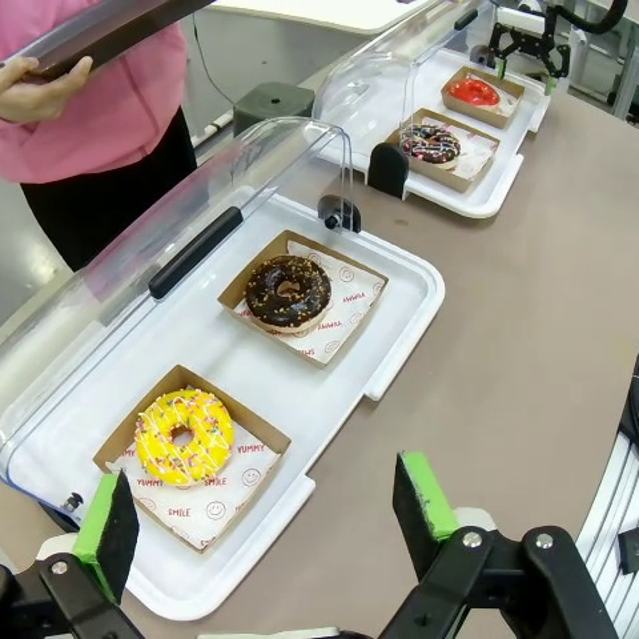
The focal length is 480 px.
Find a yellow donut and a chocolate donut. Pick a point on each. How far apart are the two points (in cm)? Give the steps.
Yellow donut: at (195, 412), depth ≈ 44.4 cm
Chocolate donut: at (286, 292), depth ≈ 52.1 cm
Difference across the image ≈ 14.8 cm
Depth difference = 52.1 − 44.4 = 7.7 cm
Distance = √(difference across the image² + depth difference²) = √(14.8² + 7.7²) = 16.7 cm
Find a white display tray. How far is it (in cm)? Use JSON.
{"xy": [184, 329], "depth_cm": 53.0}
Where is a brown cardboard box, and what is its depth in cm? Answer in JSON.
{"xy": [514, 89], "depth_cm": 72.7}
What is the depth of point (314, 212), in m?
0.583
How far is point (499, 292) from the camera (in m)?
0.523
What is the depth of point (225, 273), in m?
0.564
